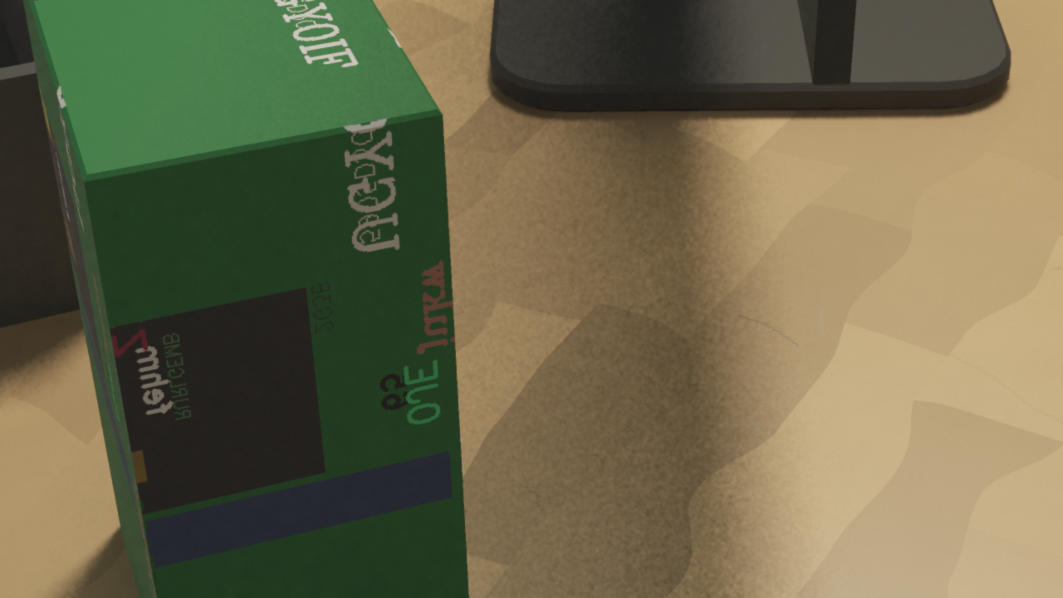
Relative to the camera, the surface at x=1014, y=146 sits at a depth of six hundred twenty-seven millimetres.
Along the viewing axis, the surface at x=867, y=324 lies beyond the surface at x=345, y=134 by two hundred nine millimetres.
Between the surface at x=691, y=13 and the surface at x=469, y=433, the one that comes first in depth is the surface at x=469, y=433.
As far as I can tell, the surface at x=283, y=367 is three hundred sixty-six millimetres from the camera.
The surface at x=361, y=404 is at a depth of three hundred seventy-seven millimetres.
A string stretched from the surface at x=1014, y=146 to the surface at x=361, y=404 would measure three hundred sixteen millimetres.
